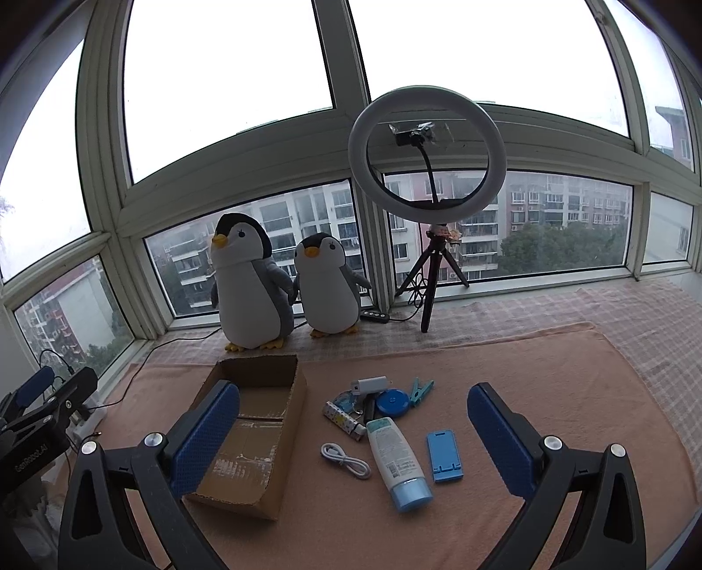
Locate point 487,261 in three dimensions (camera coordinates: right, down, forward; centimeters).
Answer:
(35.0, -11.0, 63.8)

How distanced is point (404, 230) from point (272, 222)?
0.314 metres

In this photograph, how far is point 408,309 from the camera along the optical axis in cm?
63.7

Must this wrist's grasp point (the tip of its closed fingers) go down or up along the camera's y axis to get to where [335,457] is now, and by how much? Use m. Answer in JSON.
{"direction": "down", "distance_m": 0.163}

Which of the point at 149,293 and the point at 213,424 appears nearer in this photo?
the point at 213,424

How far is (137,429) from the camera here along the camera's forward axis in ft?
1.253

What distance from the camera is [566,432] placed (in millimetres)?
265

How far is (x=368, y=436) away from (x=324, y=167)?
0.484m

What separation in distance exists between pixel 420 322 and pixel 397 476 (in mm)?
373

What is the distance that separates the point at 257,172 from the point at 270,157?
4.3 cm

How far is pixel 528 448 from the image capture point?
6.1 cm

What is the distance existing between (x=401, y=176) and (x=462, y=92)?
0.844 feet

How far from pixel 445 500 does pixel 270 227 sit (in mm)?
638

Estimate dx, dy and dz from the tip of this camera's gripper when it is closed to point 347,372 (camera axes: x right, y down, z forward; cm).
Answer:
(-1.0, 8.6, 35.1)

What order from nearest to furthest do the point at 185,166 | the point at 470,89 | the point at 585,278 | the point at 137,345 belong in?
the point at 470,89, the point at 185,166, the point at 585,278, the point at 137,345

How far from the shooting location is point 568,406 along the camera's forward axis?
0.982 ft

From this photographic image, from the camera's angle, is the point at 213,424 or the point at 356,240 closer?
the point at 213,424

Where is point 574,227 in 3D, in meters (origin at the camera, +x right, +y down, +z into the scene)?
(0.641, -0.221, 0.565)

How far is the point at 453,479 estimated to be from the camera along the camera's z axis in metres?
0.267

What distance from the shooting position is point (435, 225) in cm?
48.7

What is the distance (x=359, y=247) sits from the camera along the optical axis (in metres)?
0.634

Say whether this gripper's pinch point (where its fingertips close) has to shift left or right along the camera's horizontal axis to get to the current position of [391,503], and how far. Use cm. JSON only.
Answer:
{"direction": "right", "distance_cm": 4.5}

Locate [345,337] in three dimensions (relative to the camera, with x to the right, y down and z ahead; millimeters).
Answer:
(-14, 71, 582)

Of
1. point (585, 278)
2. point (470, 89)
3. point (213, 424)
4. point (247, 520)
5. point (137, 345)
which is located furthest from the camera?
point (137, 345)

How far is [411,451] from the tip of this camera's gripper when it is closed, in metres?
0.237

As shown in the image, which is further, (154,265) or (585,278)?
(154,265)

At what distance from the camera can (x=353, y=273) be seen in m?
0.565
